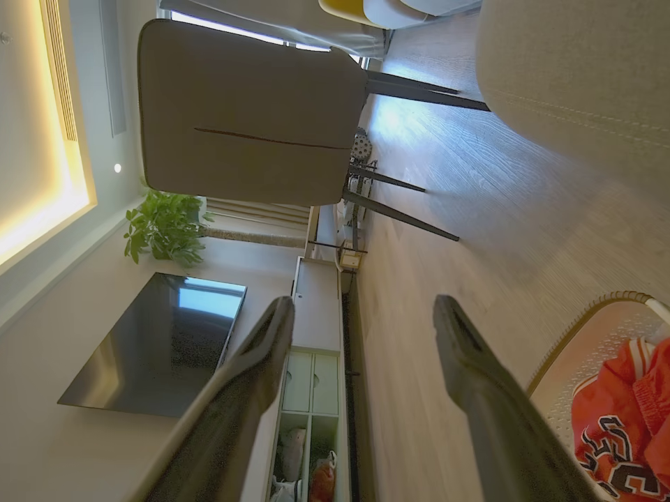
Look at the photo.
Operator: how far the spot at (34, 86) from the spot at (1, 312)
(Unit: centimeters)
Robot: It's about 169.6 centimeters.
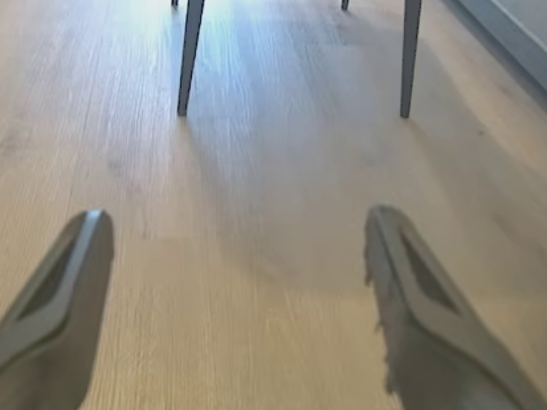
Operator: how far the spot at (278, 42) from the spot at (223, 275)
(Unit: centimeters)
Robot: It's about 66.5 centimeters.
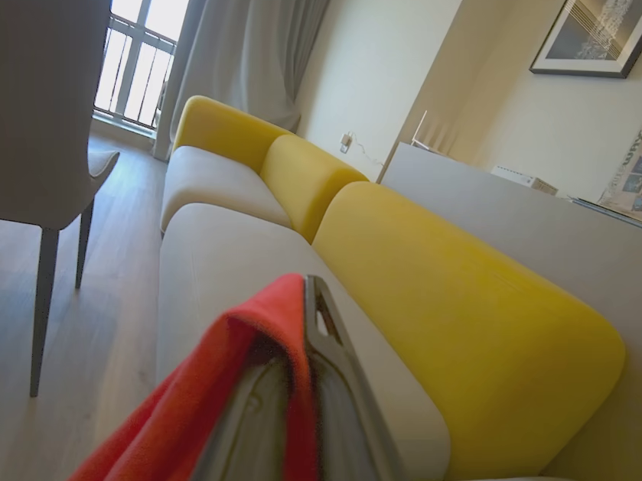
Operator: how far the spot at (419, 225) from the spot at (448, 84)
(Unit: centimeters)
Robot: It's about 110.8 centimeters.
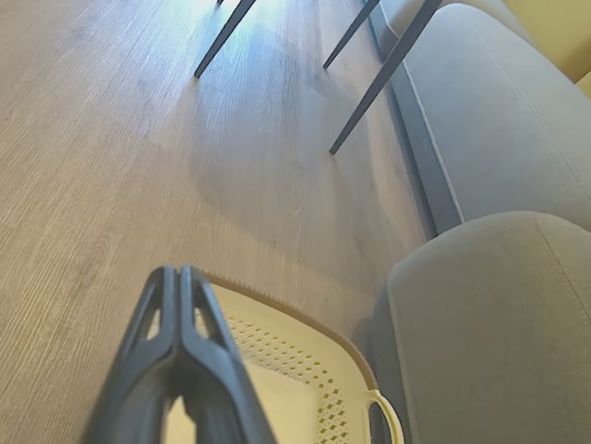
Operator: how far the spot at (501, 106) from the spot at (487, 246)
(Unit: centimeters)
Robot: It's about 62.2 centimeters.
